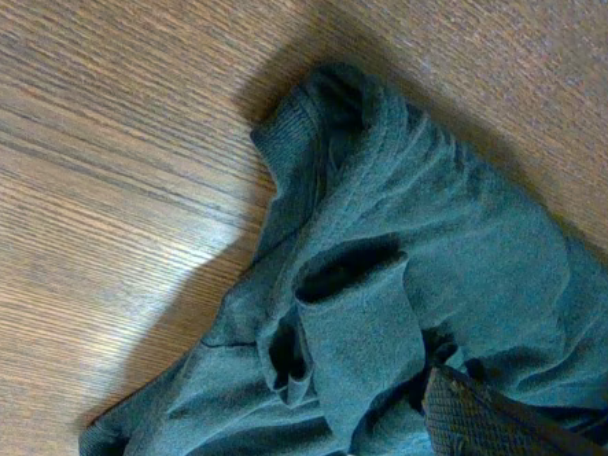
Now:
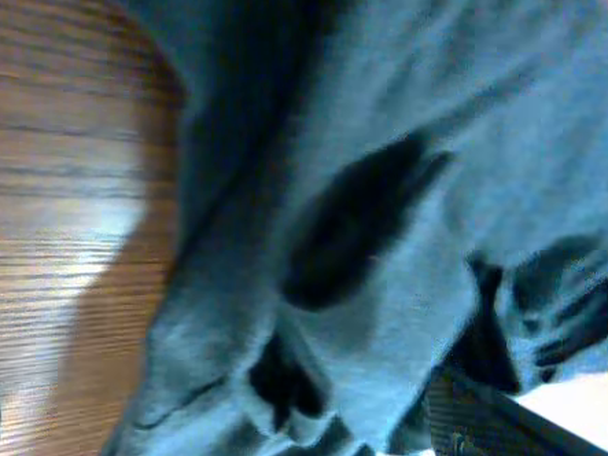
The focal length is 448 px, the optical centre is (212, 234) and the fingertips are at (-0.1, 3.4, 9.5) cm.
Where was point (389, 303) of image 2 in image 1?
[354, 323]
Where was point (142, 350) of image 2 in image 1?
[219, 305]
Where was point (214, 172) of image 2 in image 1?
[283, 227]
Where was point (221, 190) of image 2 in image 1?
[283, 236]
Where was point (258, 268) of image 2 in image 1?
[287, 276]
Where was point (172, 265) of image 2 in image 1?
[246, 268]
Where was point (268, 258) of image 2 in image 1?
[292, 272]
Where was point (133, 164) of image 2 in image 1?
[243, 211]
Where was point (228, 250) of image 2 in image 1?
[276, 265]
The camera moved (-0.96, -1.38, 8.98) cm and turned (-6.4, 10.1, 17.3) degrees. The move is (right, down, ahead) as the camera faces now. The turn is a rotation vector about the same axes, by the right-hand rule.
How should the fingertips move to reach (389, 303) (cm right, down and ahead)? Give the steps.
Same point in image 1: (354, 323)
Lens distortion: small
With the camera's turn undone = (354, 323) rotated by (6.4, -10.1, -17.3) degrees = (282, 238)
Shift in x = 282 - 389 = -107 px
Pixels from centre = 282 - 212 = 70 px
Depth = (focal length × move right - pixels from centre × move ahead) / shift = (448 × (-0.96) - 70 × 8.98) / (-107) = (-430.08 - 628.6) / (-107) = -1058.68 / (-107) = 9.9 cm
Right of the camera = (x - centre x) × depth / focal length = (389 - 212) × 9.9 / 448 = 3.9 cm
Down from the camera = (y - centre y) × depth / focal length = (303 - 234) × 9.9 / 448 = 1.5 cm
Offset = (right, down, depth) - fingertips = (3.9, 1.5, 9.9) - (-0.1, 3.4, 9.5) = (4.0, -1.9, 0.4) cm
Between the fingers? maybe
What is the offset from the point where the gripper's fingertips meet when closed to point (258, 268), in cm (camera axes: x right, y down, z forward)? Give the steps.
Same point in image 1: (287, 276)
Lens distortion: small
With the camera's turn undone = (287, 276) rotated by (6.4, -10.1, -17.3) degrees = (210, 214)
Shift in y = 214 - 268 = -54 px
Pixels from centre = 214 - 234 = -20 px
Depth = (focal length × move down - pixels from centre × move ahead) / shift = (448 × (-1.38) - (-20) × 8.98) / (-54) = (-618.24 - (-179.6)) / (-54) = -438.64 / (-54) = 8.1 cm
Right of the camera = (x - centre x) × depth / focal length = (258 - 212) × 8.1 / 448 = 0.8 cm
Down from the camera = (y - centre y) × depth / focal length = (268 - 234) × 8.1 / 448 = 0.6 cm
Offset = (right, down, depth) - fingertips = (0.8, 0.6, 8.1) - (-0.1, 3.4, 9.5) = (0.9, -2.8, -1.4) cm
Between the fingers? no
